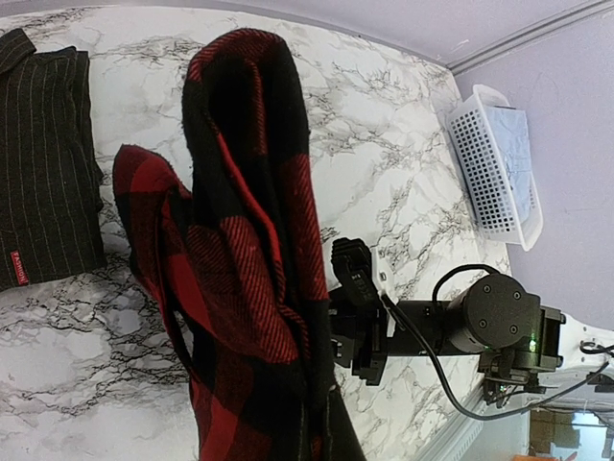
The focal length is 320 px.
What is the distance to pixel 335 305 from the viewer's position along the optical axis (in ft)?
1.043

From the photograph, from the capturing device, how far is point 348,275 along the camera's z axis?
236 mm

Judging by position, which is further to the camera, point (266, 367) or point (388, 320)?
point (388, 320)

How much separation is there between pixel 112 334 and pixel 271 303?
0.231 meters

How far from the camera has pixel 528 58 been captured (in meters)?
0.616

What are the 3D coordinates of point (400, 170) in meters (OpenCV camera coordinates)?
(0.138, -0.105, 0.493)

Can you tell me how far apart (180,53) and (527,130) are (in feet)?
2.491

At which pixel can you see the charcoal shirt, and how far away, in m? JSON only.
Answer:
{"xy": [43, 163], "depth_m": 0.186}

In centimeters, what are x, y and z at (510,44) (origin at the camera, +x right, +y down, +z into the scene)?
(50.6, -49.1, 62.0)

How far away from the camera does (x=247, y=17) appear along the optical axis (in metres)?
0.363

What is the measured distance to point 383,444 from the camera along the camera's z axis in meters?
0.387

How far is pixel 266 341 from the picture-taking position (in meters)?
0.074

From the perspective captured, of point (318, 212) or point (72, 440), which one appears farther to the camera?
point (318, 212)

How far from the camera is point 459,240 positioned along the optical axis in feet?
1.886

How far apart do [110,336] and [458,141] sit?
66.7 centimetres

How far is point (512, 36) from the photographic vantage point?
601 millimetres

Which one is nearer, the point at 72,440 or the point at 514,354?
the point at 72,440
